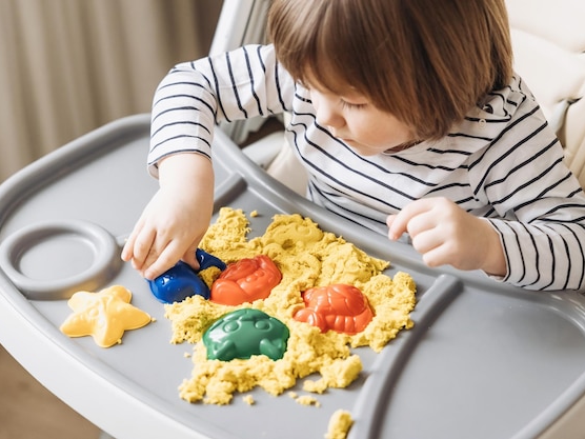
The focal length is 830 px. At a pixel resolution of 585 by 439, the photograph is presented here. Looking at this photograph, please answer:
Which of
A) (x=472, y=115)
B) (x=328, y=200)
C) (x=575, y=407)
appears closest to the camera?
(x=575, y=407)

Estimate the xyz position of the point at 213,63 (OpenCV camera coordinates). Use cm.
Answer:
(-8, -16, 85)

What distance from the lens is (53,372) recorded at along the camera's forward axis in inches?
25.0

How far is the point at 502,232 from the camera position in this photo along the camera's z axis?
67 centimetres

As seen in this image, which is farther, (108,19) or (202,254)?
(108,19)

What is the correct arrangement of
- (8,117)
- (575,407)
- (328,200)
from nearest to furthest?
(575,407)
(328,200)
(8,117)

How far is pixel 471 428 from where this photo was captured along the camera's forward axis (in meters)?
0.58

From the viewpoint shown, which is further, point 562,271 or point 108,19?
point 108,19

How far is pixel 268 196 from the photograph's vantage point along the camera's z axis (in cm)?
82

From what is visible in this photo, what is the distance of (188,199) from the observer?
2.36ft

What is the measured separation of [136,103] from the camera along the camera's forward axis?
138 centimetres

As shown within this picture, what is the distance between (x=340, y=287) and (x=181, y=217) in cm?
15

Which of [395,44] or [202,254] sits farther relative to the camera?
[202,254]

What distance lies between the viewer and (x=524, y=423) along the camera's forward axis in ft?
1.92

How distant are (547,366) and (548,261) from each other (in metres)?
0.09

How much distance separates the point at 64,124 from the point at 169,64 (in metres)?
0.22

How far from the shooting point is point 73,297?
0.69 metres

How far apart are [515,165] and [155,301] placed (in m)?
0.33

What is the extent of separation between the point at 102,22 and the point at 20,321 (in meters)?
0.71

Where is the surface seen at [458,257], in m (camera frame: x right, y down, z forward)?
(0.13, 0.03, 0.64)

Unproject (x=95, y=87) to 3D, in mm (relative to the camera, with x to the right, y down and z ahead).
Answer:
(-313, -208, 1320)

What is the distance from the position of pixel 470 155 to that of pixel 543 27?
0.22 metres

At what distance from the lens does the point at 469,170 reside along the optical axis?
75 cm
